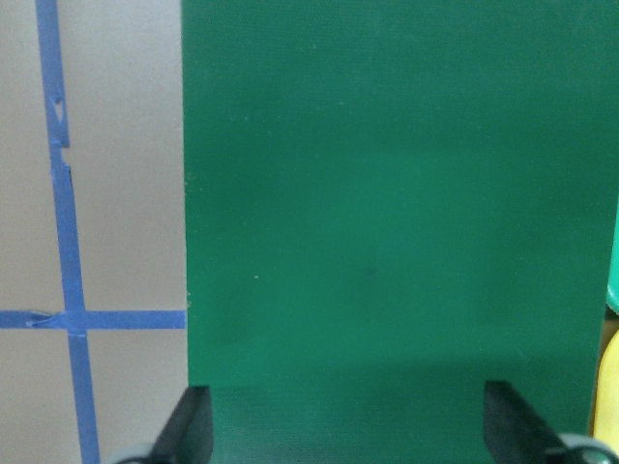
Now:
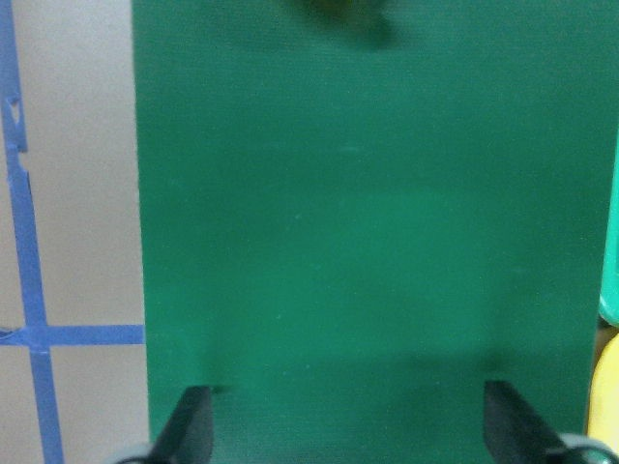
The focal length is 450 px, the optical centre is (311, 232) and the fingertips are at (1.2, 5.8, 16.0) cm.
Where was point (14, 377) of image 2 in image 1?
[53, 358]
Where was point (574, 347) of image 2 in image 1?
[579, 345]
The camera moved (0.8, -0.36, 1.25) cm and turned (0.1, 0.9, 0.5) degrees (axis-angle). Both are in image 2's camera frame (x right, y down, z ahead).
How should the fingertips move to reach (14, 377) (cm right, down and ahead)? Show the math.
Match in image 1: (53, 358)
Lens distortion: small
With the camera's turn undone = (53, 358) rotated by (-0.1, -0.9, -0.5) degrees = (45, 362)
Disparity in x = 45 - 14 = 31 px
Pixels from centre = 45 - 311 = -266 px
Depth = (focal length * move right - pixels from centre * move ahead) / disparity = (450 * 0.8 - (-266) * 1.25) / 31 = (360 - (-332.5)) / 31 = 692.5 / 31 = 22.3 cm
Right of the camera = (x - centre x) * depth / focal length = (14 - 311) * 22.3 / 450 = -14.7 cm
Down from the camera = (y - centre y) * depth / focal length = (377 - 232) * 22.3 / 450 = 7.2 cm
Offset = (right, down, depth) - fingertips = (-14.7, 7.2, 22.3) - (1.2, 5.8, 16.0) = (-15.9, 1.4, 6.3) cm
Between the fingers? no
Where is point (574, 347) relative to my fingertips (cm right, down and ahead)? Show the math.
Match in image 1: (579, 345)
Lens distortion: small
With the camera's turn undone = (579, 345) rotated by (-0.1, -0.9, -0.5) degrees = (571, 343)
Disparity in y = 343 - 347 = -4 px, too small to triangulate
Depth by eye ~ 14.9 cm
Right of the camera = (x - centre x) * depth / focal length = (574 - 311) * 14.9 / 450 = 8.7 cm
Down from the camera = (y - centre y) * depth / focal length = (347 - 232) * 14.9 / 450 = 3.8 cm
Offset = (right, down, depth) - fingertips = (8.7, 3.8, 14.9) - (1.2, 5.8, 16.0) = (7.5, -2.0, -1.1) cm
Between the fingers? no
